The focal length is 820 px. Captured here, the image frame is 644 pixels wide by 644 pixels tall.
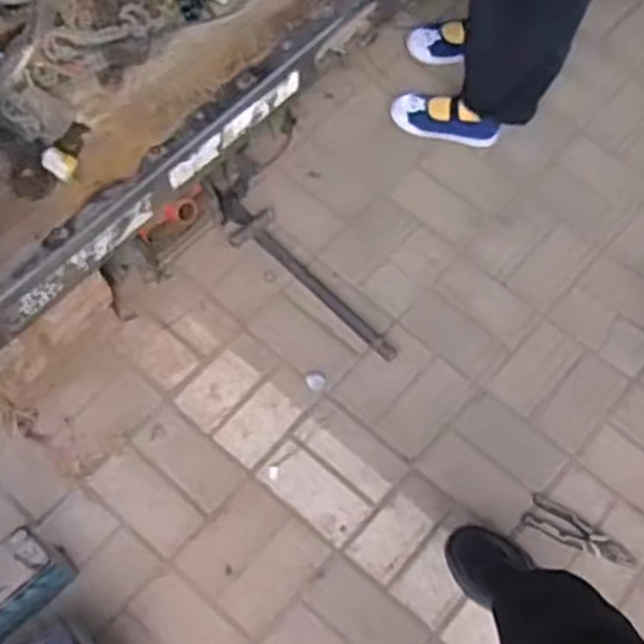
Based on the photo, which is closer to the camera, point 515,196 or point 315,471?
point 315,471

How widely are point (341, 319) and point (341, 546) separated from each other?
0.408 meters

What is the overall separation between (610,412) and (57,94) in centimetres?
104.6

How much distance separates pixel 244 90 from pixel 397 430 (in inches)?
23.97

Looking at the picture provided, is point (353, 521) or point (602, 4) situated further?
point (602, 4)

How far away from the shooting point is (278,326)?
146.9 centimetres

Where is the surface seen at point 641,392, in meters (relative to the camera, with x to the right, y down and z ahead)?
(0.558, 0.125, 1.421)

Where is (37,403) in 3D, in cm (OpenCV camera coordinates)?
(-48.5, 14.1, 138.6)

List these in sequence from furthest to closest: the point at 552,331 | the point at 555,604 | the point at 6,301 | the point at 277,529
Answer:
the point at 552,331 → the point at 277,529 → the point at 6,301 → the point at 555,604

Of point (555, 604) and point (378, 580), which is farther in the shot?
point (378, 580)

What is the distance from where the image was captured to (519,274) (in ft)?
5.077

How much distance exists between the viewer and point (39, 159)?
1.221m

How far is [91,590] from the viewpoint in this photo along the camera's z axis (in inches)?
49.54

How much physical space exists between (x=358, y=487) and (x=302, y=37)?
0.746 m

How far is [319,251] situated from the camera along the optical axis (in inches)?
60.43

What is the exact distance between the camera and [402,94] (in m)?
1.673

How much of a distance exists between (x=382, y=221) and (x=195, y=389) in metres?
0.474

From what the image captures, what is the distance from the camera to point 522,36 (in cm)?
137.9

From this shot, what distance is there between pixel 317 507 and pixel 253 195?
618mm

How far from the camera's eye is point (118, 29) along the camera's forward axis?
1350 mm

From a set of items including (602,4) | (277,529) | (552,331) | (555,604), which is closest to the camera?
(555,604)

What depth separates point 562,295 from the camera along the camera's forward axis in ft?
5.024

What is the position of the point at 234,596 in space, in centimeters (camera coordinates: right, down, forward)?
(-13.9, 43.9, 126.6)
